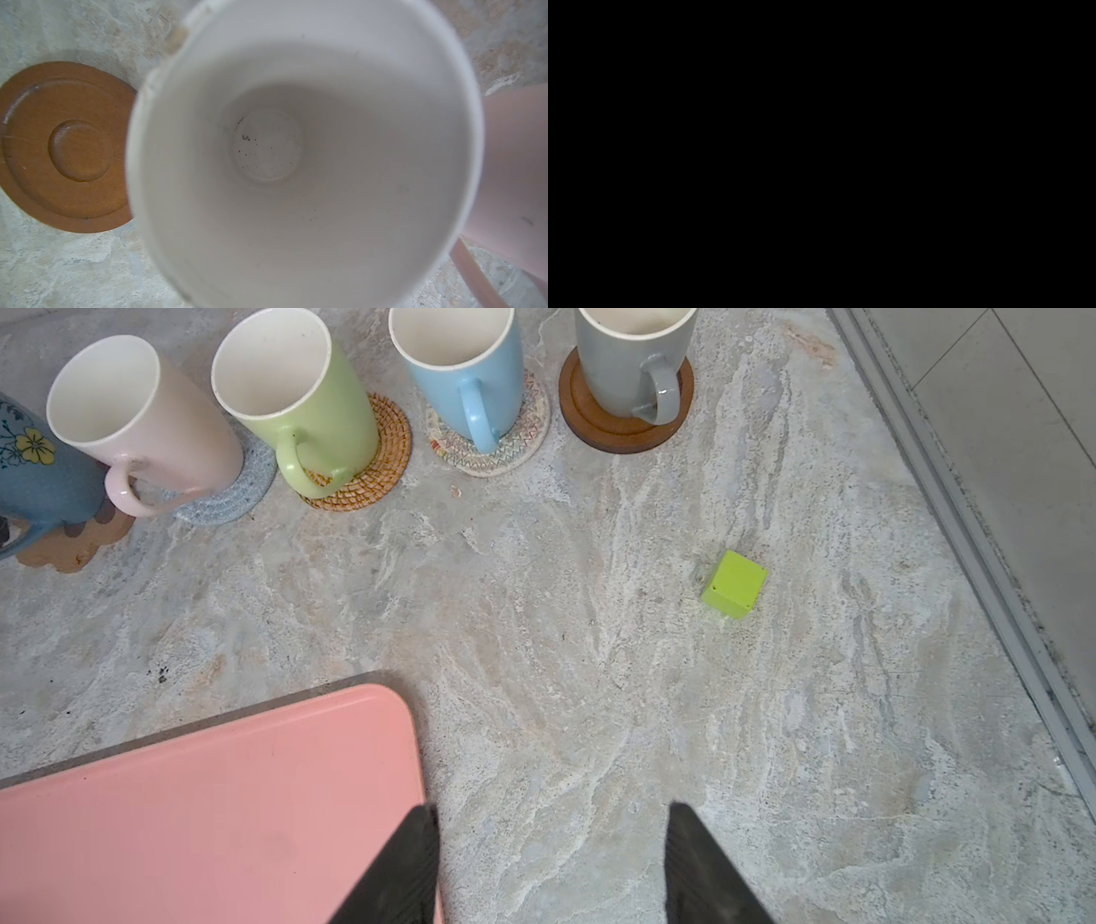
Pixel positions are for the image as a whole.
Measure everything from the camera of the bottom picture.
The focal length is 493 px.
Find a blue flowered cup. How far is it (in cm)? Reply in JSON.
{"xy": [7, 462], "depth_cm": 35.5}
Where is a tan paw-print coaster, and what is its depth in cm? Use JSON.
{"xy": [67, 552], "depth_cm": 42.6}
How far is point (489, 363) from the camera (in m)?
0.313
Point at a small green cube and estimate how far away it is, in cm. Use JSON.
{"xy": [735, 586], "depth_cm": 32.7}
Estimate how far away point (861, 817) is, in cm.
30.7
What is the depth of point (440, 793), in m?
0.336
